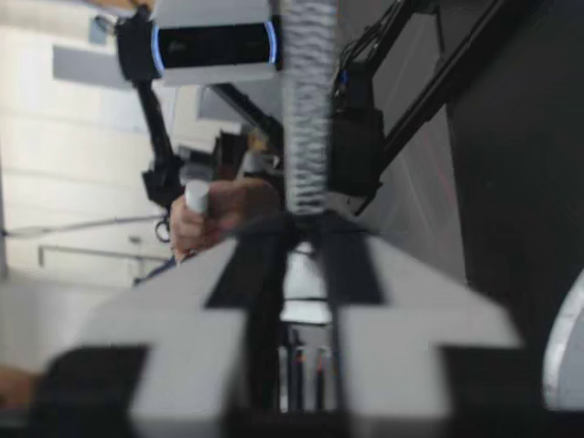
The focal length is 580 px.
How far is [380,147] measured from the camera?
2.713 ft

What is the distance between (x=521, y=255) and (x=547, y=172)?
73 mm

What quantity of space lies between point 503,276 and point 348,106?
1.369 ft

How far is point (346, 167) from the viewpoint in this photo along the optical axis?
0.811m

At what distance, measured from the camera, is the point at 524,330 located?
0.470m

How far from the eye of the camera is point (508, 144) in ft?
1.714

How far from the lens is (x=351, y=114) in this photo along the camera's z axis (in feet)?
2.777

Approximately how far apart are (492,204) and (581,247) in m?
0.130

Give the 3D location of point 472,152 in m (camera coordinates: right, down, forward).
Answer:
(0.184, -0.075, 0.584)

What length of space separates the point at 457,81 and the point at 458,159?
8.6 cm

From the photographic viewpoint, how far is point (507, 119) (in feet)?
1.727

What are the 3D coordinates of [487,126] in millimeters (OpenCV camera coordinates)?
(192, -98, 562)

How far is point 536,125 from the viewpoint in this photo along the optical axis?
48.4 cm

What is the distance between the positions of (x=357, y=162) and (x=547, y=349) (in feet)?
1.399

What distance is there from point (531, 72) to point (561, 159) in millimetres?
96

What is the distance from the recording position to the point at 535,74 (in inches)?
19.33

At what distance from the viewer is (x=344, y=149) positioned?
80.5 cm

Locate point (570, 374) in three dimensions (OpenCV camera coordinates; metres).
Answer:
(0.192, 0.101, 0.396)
